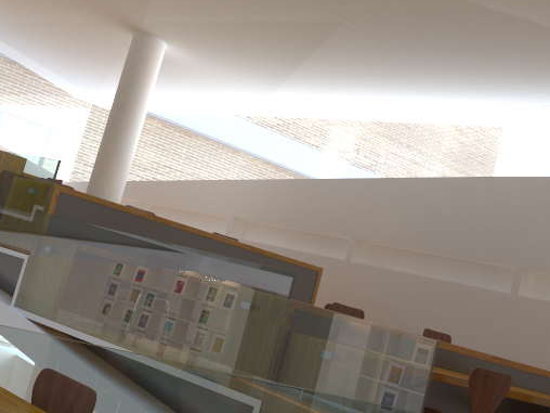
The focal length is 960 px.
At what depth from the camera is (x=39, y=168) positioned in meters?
7.99

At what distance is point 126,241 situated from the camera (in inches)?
274

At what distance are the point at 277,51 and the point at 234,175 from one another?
9.12 feet

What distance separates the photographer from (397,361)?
5154mm

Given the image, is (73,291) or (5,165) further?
(5,165)

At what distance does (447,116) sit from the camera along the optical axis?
408 inches

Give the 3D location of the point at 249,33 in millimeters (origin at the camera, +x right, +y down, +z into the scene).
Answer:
(-271, -1849, 10141)

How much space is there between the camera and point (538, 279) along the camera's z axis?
9183 millimetres

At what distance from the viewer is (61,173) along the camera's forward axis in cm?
1591

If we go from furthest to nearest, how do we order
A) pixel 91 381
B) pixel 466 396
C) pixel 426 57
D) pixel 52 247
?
pixel 426 57 > pixel 52 247 > pixel 466 396 > pixel 91 381

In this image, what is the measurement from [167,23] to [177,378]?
741cm

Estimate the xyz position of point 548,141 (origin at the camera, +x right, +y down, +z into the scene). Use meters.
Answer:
(2.66, -0.64, 9.35)

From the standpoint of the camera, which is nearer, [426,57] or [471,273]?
[426,57]

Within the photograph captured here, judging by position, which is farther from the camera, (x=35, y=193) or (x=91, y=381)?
(x=35, y=193)

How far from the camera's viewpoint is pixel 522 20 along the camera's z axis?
7.52m

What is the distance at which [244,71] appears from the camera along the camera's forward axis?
11619 mm

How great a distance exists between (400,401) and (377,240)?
215 inches

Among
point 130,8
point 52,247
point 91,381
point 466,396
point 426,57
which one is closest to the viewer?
point 91,381

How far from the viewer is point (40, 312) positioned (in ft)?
24.4

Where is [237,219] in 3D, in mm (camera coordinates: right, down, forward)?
(-481, 162, 12428)

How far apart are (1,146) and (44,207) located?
24.8 ft

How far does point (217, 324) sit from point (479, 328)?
3.91 metres

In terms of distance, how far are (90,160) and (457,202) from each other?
762cm
